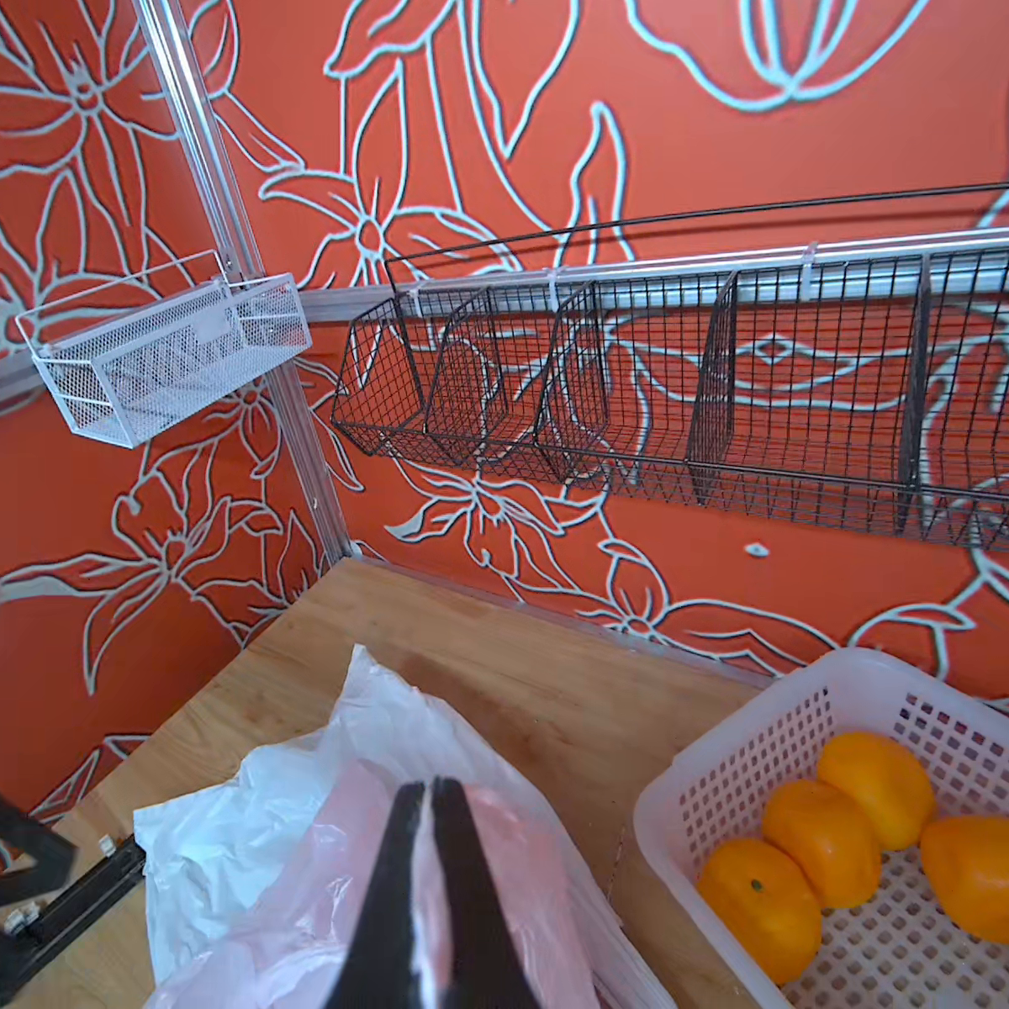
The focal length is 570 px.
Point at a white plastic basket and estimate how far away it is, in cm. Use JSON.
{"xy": [137, 372], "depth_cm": 54.5}
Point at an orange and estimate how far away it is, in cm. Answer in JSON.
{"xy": [753, 888], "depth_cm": 39.1}
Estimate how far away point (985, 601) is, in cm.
46.5
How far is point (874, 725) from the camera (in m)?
0.467
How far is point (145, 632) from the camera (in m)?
0.750
